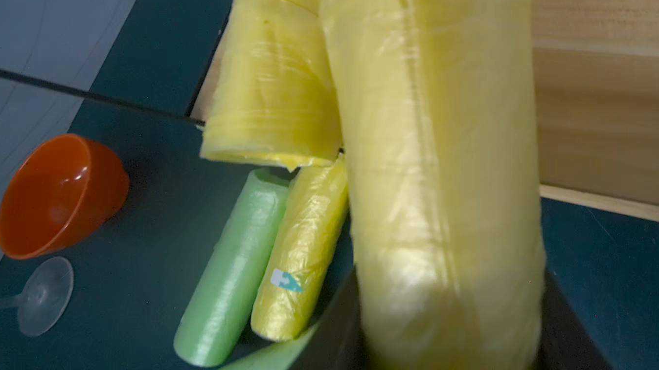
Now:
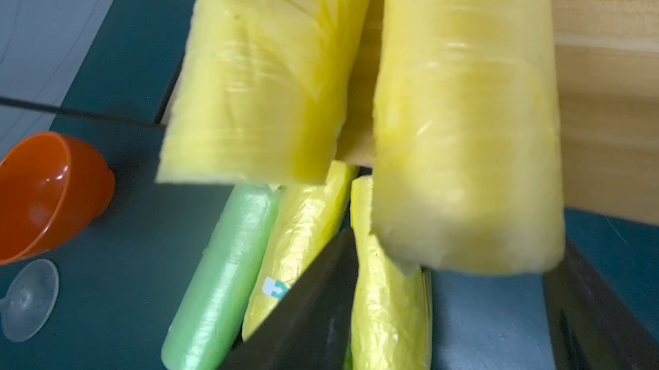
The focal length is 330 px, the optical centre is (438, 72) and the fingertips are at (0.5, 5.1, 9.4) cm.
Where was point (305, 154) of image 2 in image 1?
[318, 132]
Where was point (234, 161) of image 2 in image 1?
[263, 135]
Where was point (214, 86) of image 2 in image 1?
[247, 76]
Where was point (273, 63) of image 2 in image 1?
[294, 59]
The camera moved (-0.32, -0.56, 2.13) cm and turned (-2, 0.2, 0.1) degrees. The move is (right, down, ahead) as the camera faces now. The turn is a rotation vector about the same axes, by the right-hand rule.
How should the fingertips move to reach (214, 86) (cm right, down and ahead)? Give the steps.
Match in image 1: (247, 76)
Lens distortion: small
Without the rotation = (247, 76) rotated by (2, -0.2, -0.1) degrees = (245, 65)
Parallax in x = 245 - 214 = 31 px
Pixels from centre = 245 - 438 = -193 px
Depth = (focal length × move right - pixels from centre × move ahead) / parallax = (330 × (-0.32) - (-193) × 2.13) / 31 = (-105.6 - (-411.09)) / 31 = 305.49 / 31 = 9.9 cm
Right of the camera = (x - centre x) × depth / focal length = (214 - 438) × 9.9 / 330 = -6.7 cm
Down from the camera = (y - centre y) × depth / focal length = (86 - 72) × 9.9 / 330 = 0.4 cm
Offset = (right, down, depth) - fingertips = (-6.7, 0.4, 9.9) - (0.5, 5.1, 9.4) = (-7.2, -4.7, 0.5) cm
Would the fingertips close on that exact spot? no
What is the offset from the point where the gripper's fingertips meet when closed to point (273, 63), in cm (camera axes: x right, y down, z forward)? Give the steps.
Match in image 1: (294, 59)
Lens distortion: small
Without the rotation = (294, 59) rotated by (2, -0.2, -0.1) degrees = (292, 48)
Parallax in x = 292 - 273 = 19 px
Pixels from centre = 292 - 438 = -146 px
Depth = (focal length × move right - pixels from centre × move ahead) / parallax = (330 × (-0.32) - (-146) × 2.13) / 19 = (-105.6 - (-310.98)) / 19 = 205.38 / 19 = 10.8 cm
Right of the camera = (x - centre x) × depth / focal length = (273 - 438) × 10.8 / 330 = -5.4 cm
Down from the camera = (y - centre y) × depth / focal length = (63 - 72) × 10.8 / 330 = -0.3 cm
Offset = (right, down, depth) - fingertips = (-5.4, -0.3, 10.8) - (0.5, 5.1, 9.4) = (-5.9, -5.4, 1.4) cm
Would the fingertips close on that exact spot? no
